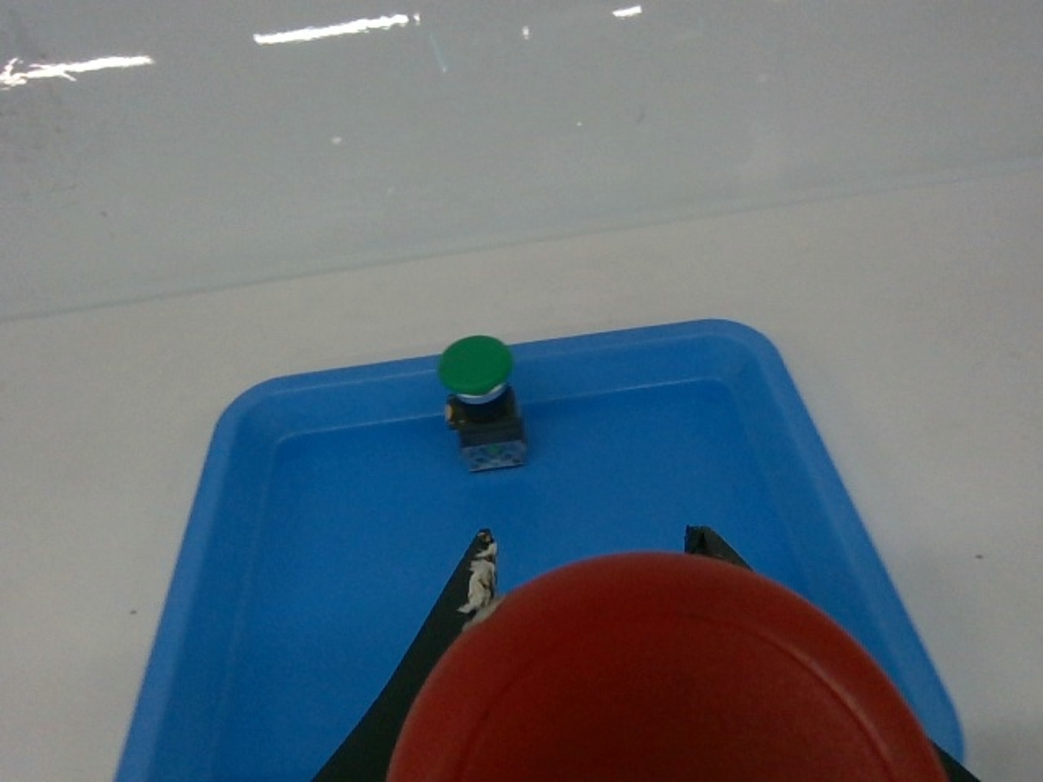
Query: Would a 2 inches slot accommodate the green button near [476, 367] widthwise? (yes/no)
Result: yes
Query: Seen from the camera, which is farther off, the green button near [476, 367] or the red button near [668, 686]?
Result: the green button
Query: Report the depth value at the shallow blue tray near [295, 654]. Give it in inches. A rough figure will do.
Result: approx. 13 inches
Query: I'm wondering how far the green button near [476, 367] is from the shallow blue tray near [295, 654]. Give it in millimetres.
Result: approx. 165 millimetres
